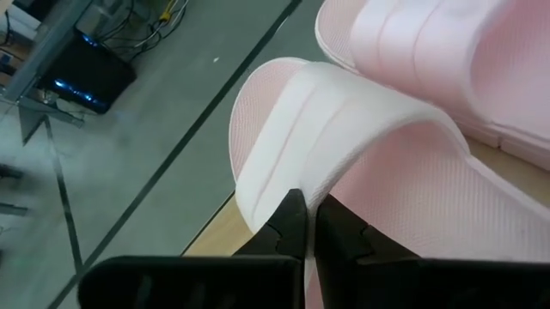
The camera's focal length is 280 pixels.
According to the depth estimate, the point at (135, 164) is 1.82 m from the camera.
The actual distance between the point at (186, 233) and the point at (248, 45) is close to 1.13 m.
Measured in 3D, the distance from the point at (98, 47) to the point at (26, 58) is 0.56 m.
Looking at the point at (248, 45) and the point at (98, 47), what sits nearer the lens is the point at (248, 45).
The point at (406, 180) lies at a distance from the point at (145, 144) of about 1.94 m.
